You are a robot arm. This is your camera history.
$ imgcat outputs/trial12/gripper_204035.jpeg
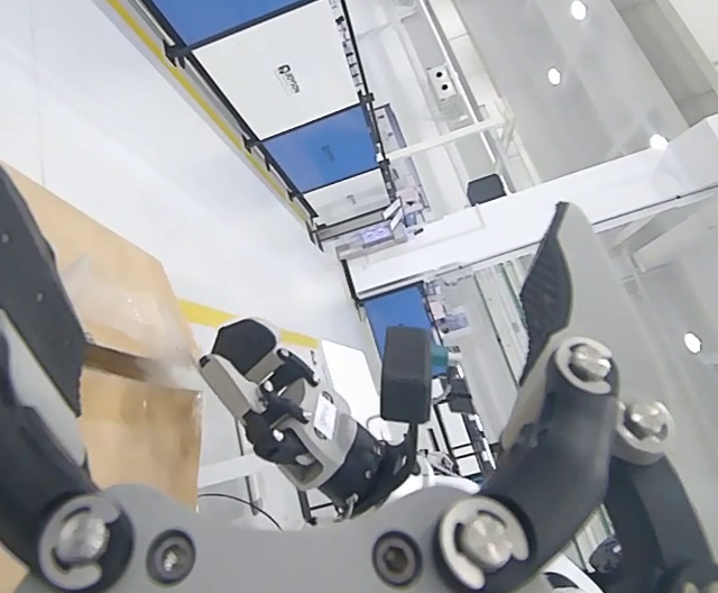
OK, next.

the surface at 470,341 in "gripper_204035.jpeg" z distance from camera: 10.2 meters
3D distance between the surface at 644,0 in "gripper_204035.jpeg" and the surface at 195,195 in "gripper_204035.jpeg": 8.5 meters
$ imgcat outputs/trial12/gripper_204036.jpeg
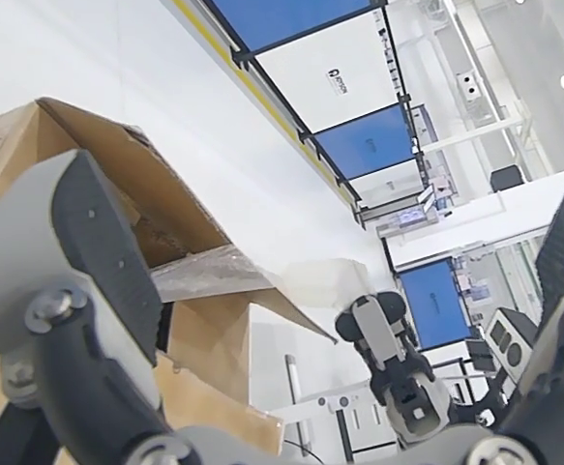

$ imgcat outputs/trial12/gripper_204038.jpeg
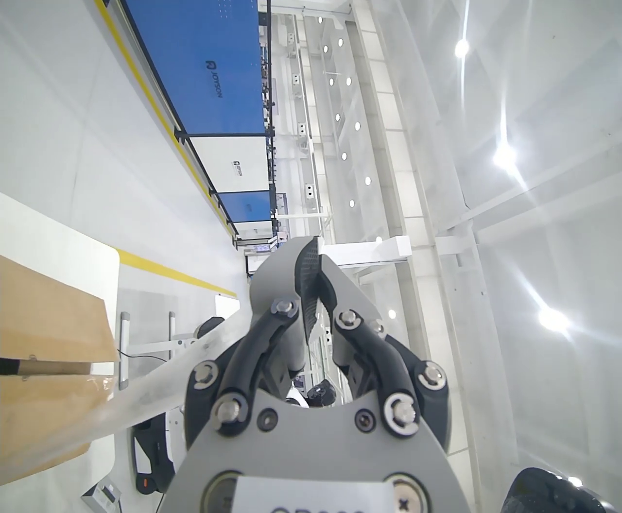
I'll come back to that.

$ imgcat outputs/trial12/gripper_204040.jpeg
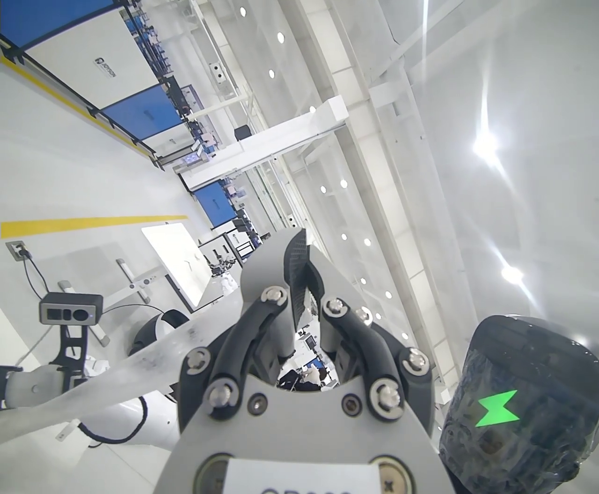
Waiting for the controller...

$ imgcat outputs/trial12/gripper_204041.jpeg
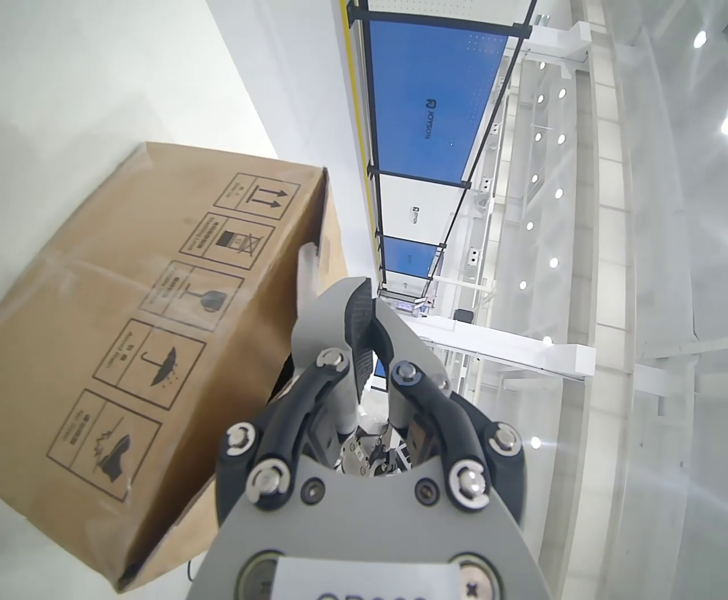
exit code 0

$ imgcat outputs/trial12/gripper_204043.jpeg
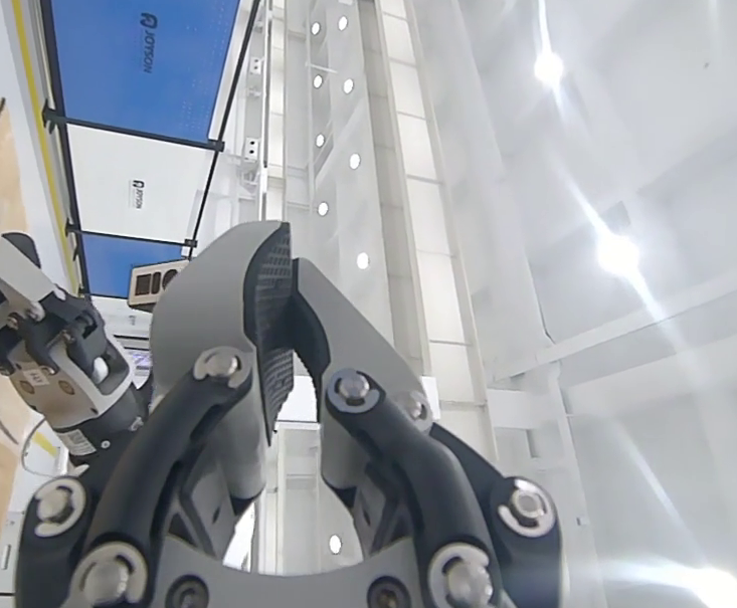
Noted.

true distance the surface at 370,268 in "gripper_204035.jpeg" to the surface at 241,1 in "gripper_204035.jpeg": 5.7 meters
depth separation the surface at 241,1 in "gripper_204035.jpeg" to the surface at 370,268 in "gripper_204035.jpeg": 5.5 meters
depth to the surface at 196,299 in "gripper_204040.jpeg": 1.5 meters
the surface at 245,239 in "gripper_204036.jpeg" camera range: 2.6 meters
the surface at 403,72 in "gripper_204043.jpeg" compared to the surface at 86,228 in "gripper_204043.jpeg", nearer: the surface at 86,228 in "gripper_204043.jpeg"
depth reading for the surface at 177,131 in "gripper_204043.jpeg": 3.0 meters
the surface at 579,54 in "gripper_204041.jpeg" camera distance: 7.8 meters
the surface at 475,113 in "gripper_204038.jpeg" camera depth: 6.9 meters
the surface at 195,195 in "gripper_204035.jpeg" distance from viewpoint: 2.9 meters
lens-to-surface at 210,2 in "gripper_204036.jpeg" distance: 2.8 meters
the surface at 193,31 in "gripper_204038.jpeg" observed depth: 1.7 meters
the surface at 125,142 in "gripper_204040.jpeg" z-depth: 3.8 meters
